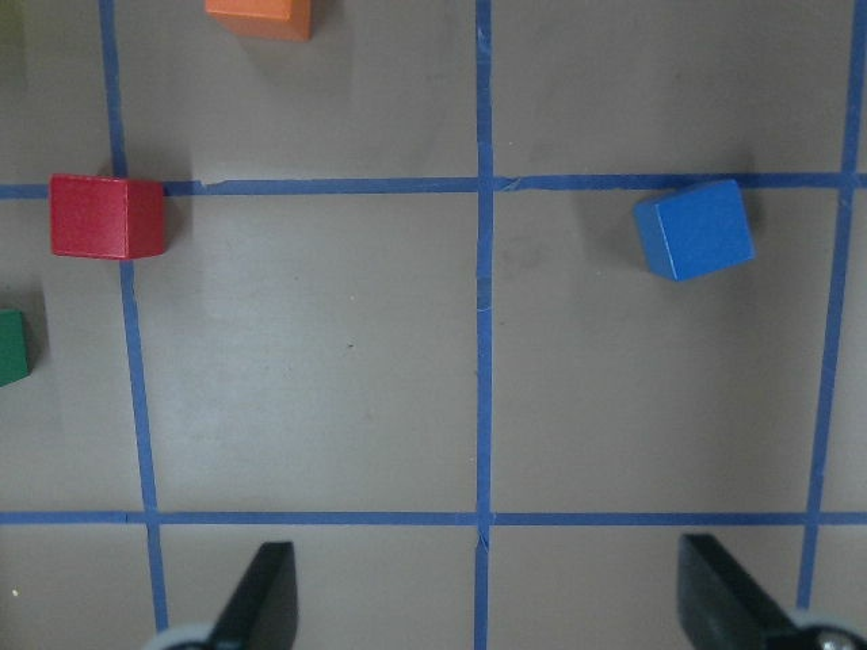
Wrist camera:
How should I move — left/right, up/down — so the gripper aims at the green block at column 14, row 351 (centimetres)? Tell me briefly.
30.5 centimetres left and 1.5 centimetres up.
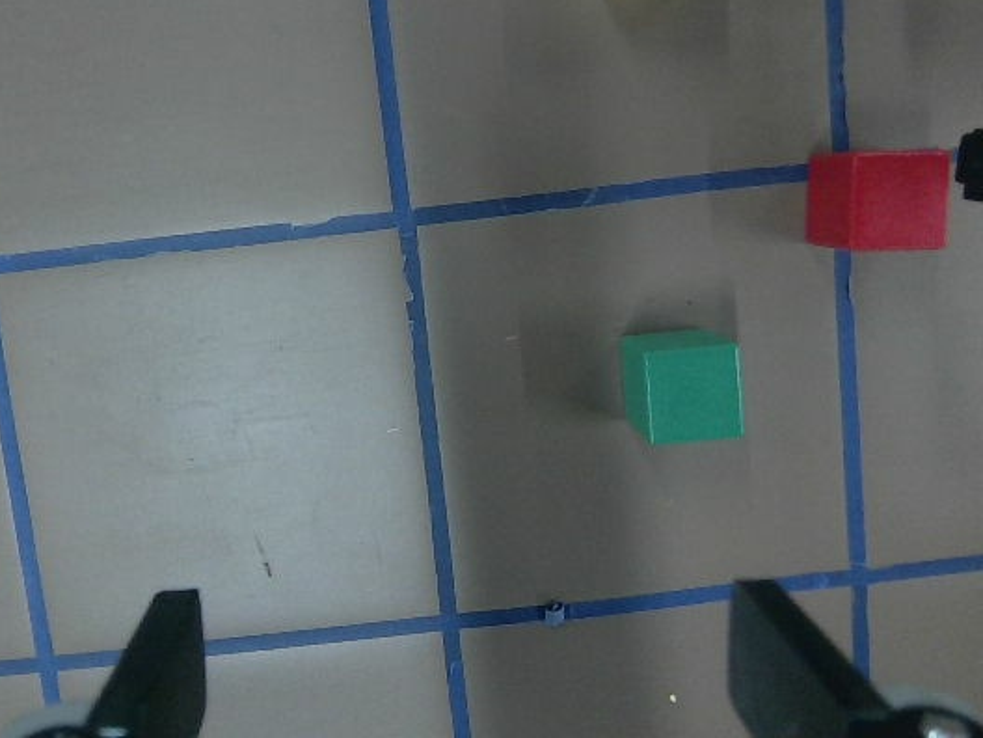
How should I move — left/right, up/down — so the gripper aims at the red block at column 874, row 198 (centimetres)? Tell me briefly.
22.6 centimetres right and 7.6 centimetres up.
